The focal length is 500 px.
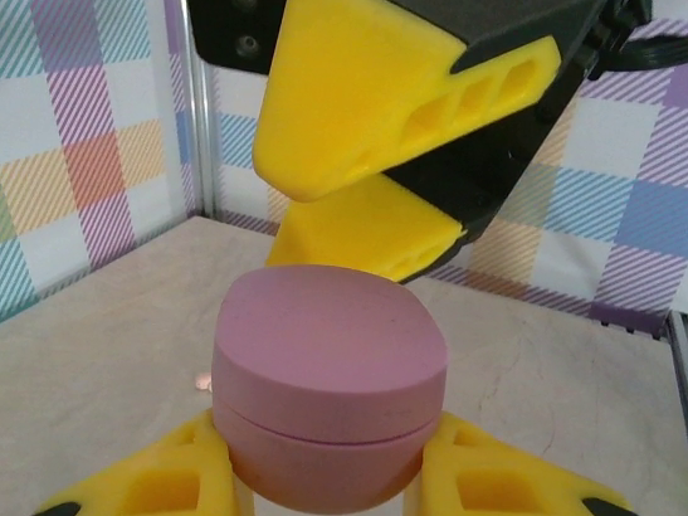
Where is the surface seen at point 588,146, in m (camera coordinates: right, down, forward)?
(0.303, -0.138, 0.622)

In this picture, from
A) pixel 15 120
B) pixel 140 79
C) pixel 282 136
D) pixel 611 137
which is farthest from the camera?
pixel 140 79

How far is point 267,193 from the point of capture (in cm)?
84.6

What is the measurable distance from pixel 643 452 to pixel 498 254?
331mm

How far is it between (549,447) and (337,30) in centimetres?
45.8

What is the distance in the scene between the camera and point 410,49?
79mm

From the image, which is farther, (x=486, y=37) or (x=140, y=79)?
(x=140, y=79)

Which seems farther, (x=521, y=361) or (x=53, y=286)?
(x=53, y=286)

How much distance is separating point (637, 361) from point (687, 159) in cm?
24.3

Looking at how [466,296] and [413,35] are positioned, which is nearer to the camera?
[413,35]

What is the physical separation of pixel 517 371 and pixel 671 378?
166 mm

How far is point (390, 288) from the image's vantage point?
93 millimetres

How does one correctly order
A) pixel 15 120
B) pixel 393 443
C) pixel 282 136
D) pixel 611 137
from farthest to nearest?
pixel 611 137 > pixel 15 120 > pixel 282 136 > pixel 393 443

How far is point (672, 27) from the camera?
0.538m

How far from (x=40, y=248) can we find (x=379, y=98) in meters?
0.655

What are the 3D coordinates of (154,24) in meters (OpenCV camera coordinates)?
(-0.276, -0.340, 0.705)

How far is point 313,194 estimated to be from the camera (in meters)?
0.091

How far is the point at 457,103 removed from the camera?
3.63 inches

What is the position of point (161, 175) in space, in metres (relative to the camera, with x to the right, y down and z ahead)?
(-0.295, -0.133, 0.786)

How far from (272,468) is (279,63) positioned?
2.67 inches

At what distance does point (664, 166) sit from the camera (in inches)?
23.54

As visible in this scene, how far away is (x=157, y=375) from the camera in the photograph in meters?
0.496

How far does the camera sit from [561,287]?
706 mm
